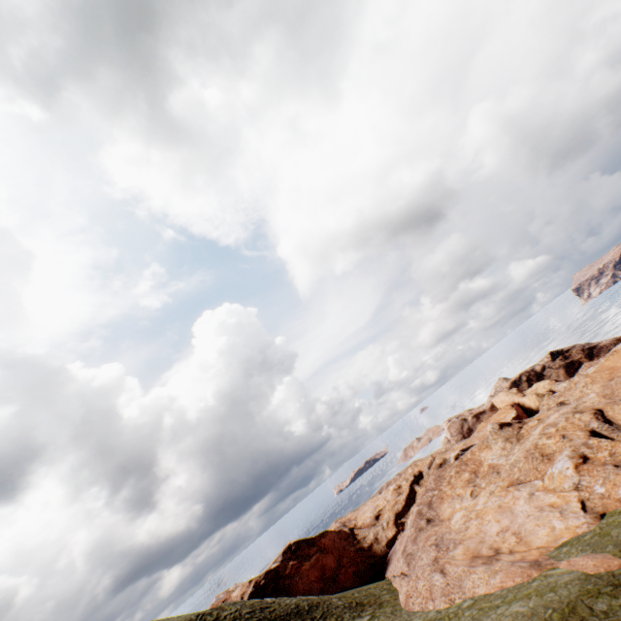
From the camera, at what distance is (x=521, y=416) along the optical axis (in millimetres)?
59375

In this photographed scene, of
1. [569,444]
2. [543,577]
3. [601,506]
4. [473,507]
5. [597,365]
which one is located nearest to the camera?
[543,577]

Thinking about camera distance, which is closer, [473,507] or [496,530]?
[496,530]

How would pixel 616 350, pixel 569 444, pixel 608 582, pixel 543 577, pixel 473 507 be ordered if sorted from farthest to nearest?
pixel 616 350
pixel 473 507
pixel 569 444
pixel 543 577
pixel 608 582

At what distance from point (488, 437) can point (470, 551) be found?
26977 mm

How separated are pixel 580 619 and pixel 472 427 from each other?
7642 centimetres

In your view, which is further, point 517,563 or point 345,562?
point 345,562

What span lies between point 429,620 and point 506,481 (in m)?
19.1

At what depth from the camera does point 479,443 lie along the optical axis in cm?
4859

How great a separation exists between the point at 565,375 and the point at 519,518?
69249mm

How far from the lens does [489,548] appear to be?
75.8 feet

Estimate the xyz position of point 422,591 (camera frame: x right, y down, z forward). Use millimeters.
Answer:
(8251, 20681, 22859)

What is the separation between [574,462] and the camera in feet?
79.4

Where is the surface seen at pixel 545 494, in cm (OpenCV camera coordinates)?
(1847, 1443, 2438)

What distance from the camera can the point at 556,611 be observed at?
12977mm

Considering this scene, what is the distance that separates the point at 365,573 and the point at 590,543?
109 feet

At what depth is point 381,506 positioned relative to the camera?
6097cm

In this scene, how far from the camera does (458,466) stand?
45938mm

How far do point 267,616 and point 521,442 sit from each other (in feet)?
117

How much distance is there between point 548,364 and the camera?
78.9 m

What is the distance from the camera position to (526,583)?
648 inches

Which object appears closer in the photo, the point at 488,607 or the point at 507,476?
the point at 488,607

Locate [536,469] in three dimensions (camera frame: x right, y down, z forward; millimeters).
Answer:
(20900, 14697, 28766)
